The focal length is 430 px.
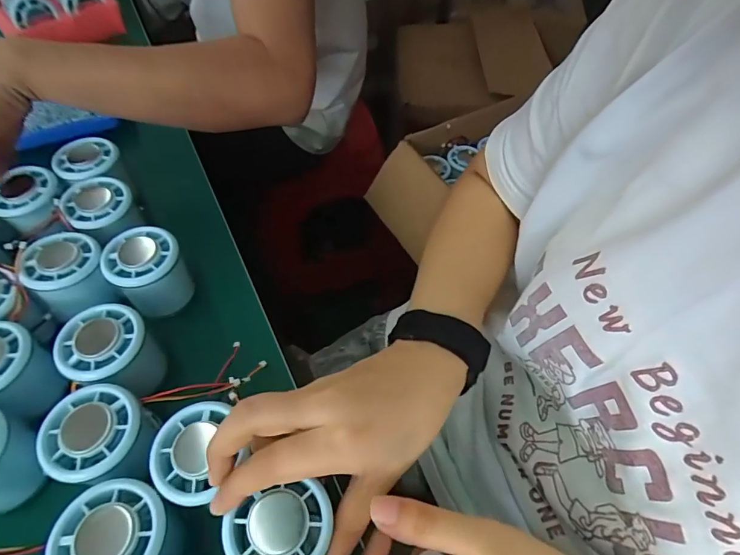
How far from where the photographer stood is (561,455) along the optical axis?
0.30 metres

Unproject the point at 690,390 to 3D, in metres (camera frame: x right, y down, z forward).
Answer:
(0.145, 0.052, 0.200)

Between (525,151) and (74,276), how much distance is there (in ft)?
1.12

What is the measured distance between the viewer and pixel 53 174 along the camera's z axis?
0.38m

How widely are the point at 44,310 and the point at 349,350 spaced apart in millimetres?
295

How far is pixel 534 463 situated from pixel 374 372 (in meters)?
0.15

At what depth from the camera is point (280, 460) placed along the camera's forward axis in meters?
0.21

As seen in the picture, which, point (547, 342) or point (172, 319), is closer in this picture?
point (547, 342)

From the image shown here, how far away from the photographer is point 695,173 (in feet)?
0.62

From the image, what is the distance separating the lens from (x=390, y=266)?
1153mm

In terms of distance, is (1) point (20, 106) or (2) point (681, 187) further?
(1) point (20, 106)

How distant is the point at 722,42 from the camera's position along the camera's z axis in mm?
182

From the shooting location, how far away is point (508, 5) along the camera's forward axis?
1.29 m

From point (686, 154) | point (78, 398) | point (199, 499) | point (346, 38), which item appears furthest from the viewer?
point (346, 38)

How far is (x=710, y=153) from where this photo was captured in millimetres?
183

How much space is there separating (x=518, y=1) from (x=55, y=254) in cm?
145.7

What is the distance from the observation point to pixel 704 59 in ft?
0.61

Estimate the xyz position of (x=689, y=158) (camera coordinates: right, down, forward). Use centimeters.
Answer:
(13.5, -5.0, 18.9)

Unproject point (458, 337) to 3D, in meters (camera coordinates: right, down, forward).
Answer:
(0.056, 0.039, 0.274)

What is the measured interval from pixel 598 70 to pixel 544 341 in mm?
156

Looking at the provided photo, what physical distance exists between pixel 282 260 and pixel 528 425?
2.639 feet

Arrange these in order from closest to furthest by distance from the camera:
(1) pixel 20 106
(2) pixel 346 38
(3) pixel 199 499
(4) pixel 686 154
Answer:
(4) pixel 686 154 < (3) pixel 199 499 < (1) pixel 20 106 < (2) pixel 346 38
